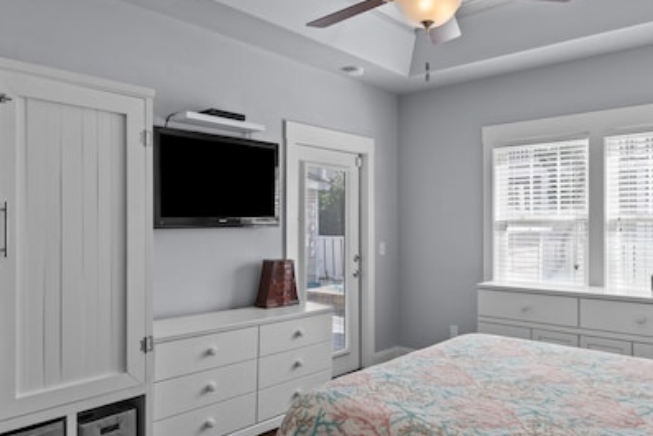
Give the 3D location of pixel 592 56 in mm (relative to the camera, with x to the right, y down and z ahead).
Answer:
(1998, -1205, 3865)

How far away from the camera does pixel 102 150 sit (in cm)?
263

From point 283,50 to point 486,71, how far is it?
5.41 feet

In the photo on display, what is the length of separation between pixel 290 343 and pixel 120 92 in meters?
1.80

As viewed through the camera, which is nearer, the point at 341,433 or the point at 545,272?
the point at 341,433

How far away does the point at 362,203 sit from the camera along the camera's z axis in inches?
186

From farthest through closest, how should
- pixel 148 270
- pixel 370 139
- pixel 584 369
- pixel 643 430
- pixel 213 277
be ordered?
pixel 370 139 → pixel 213 277 → pixel 148 270 → pixel 584 369 → pixel 643 430

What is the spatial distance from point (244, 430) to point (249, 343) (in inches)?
20.8

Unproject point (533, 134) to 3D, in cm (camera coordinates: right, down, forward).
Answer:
(167, -67, 418)

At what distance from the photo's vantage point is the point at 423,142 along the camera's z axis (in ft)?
16.2

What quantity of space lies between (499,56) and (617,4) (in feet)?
2.79

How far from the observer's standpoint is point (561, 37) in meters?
3.54

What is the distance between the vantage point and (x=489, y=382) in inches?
83.4

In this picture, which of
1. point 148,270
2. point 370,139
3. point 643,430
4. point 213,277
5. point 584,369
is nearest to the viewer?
point 643,430

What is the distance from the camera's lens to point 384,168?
4.96 metres

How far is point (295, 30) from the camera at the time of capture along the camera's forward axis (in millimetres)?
3519

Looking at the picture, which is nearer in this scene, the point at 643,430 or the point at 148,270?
the point at 643,430

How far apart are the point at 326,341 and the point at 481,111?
7.79 feet

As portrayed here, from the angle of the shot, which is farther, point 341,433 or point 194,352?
point 194,352

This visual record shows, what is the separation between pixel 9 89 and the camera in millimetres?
2324

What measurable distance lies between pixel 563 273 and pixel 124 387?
3.21m

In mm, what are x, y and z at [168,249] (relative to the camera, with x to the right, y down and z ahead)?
(-966, 195, 3366)

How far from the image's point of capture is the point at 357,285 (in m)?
4.72
